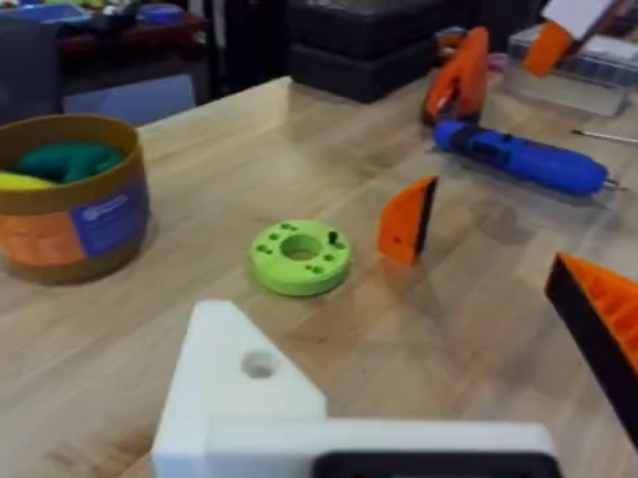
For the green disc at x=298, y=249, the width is 86 millimeters.
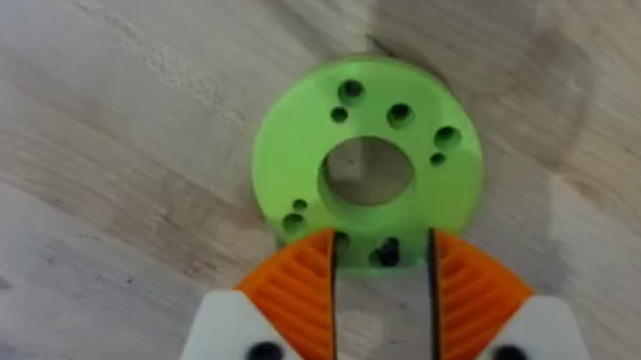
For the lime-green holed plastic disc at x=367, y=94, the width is 87 millimeters.
